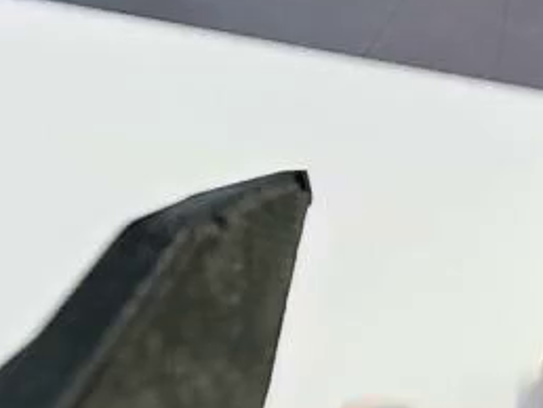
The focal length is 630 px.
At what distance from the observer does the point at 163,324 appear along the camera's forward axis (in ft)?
0.219

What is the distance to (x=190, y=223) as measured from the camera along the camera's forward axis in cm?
7.5

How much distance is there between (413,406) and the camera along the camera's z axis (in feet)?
0.777

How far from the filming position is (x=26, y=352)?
0.064 metres

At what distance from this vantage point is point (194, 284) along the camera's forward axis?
2.82 inches

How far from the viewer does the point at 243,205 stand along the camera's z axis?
8.3 cm

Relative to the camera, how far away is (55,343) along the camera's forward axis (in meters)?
0.063

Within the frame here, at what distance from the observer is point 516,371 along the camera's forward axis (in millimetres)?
245
